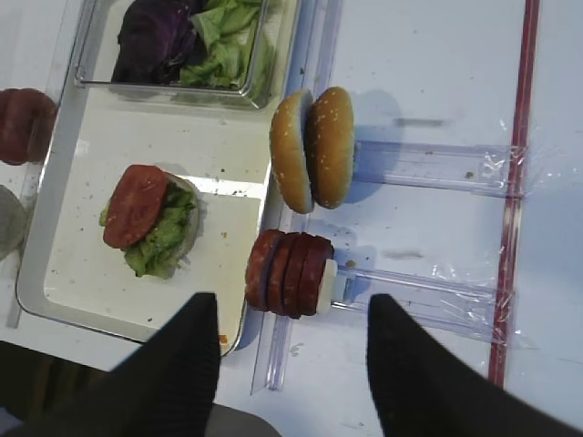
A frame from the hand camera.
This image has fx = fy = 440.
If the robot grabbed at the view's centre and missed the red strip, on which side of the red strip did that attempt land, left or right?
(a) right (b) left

b

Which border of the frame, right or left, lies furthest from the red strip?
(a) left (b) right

a

